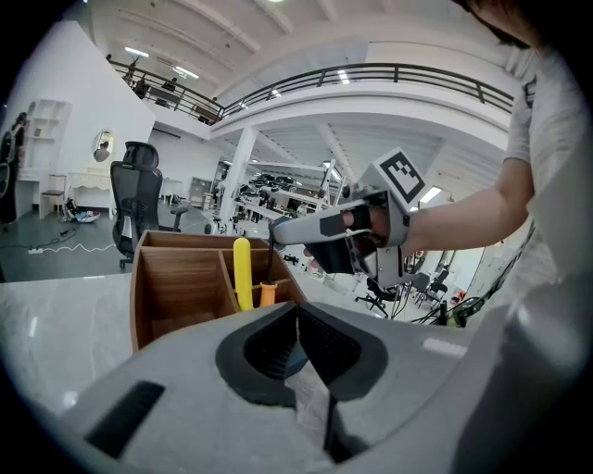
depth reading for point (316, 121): 1.9 metres
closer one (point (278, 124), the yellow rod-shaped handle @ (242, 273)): the yellow rod-shaped handle @ (242, 273)
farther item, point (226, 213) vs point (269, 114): point (226, 213)
